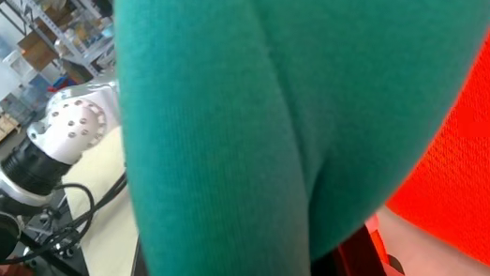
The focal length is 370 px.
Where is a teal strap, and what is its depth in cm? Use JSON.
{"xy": [228, 102], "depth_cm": 4.9}
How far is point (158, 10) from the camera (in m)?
0.048
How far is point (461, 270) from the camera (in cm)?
19.9
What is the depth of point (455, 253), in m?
0.207
